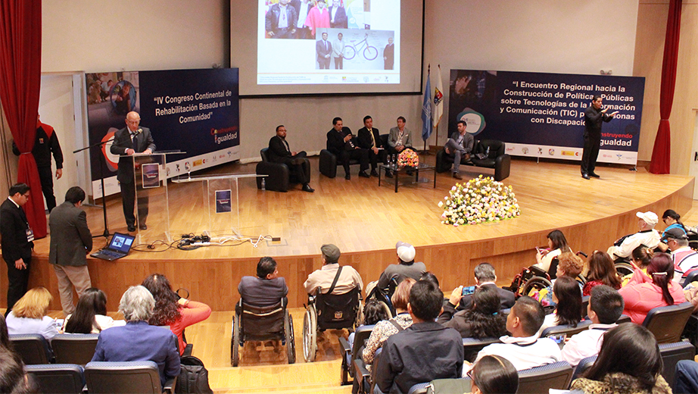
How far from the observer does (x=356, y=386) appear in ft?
12.9

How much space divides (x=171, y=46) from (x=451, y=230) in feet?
17.6

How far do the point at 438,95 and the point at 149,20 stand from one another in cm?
562

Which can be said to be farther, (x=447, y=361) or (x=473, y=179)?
(x=473, y=179)

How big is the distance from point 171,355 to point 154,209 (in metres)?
5.17

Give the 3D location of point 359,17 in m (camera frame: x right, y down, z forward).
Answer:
(0.20, -3.30, 11.36)

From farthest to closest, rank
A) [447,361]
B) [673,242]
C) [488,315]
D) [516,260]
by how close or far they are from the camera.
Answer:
[516,260], [673,242], [488,315], [447,361]

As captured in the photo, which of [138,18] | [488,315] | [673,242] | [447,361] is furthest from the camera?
[138,18]

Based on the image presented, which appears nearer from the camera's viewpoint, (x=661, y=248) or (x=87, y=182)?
(x=661, y=248)

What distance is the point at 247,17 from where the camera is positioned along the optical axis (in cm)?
1066

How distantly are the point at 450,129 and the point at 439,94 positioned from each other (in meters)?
0.73

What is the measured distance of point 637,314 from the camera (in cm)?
412

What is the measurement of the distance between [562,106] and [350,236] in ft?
20.7

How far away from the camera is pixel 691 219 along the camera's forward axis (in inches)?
392

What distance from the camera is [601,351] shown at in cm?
237

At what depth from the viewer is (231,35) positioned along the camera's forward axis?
1062 centimetres

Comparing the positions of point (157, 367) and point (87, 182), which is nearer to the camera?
point (157, 367)

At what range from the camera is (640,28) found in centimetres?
1151

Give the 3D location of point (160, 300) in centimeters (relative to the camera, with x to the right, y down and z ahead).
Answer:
(-120, 66, 392)

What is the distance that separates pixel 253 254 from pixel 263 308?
156cm

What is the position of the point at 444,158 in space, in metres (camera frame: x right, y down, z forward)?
(1.62, -0.65, 10.52)

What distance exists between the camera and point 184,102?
31.6 ft

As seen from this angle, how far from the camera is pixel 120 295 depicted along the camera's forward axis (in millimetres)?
6137
